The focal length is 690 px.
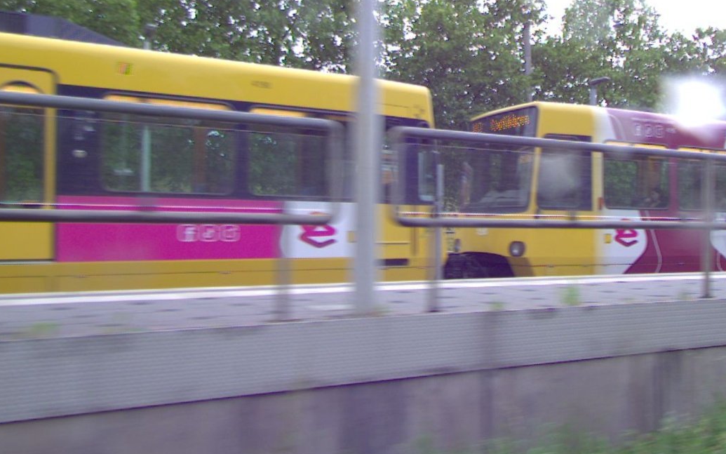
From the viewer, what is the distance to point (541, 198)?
10976mm

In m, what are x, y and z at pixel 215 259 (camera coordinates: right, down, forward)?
(-1.79, 0.39, 8.67)

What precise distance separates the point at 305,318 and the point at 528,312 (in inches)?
45.3

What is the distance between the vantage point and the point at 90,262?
811 cm

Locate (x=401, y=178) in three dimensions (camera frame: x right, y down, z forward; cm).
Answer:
(19, -22, 331)

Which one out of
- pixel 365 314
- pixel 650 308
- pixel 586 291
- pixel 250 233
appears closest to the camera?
pixel 365 314

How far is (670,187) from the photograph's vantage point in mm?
11776

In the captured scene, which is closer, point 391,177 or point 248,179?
point 391,177

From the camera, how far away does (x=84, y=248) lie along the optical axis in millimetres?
8068

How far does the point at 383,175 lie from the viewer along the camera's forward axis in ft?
10.9

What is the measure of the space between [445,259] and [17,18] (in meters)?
6.80

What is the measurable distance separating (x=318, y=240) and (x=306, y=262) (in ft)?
1.06

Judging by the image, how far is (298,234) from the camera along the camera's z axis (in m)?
9.11

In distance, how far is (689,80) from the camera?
39.4 m

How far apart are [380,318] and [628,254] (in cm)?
938

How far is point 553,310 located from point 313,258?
587cm

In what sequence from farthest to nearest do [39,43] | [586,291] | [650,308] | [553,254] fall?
[553,254] → [39,43] → [586,291] → [650,308]

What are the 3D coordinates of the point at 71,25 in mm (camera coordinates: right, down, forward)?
(-3363, -2242, 8349)

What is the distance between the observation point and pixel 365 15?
3258 millimetres

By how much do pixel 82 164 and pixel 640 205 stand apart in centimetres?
861

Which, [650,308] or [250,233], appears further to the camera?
[250,233]

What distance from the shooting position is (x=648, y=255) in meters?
11.6

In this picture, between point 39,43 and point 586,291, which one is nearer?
point 586,291
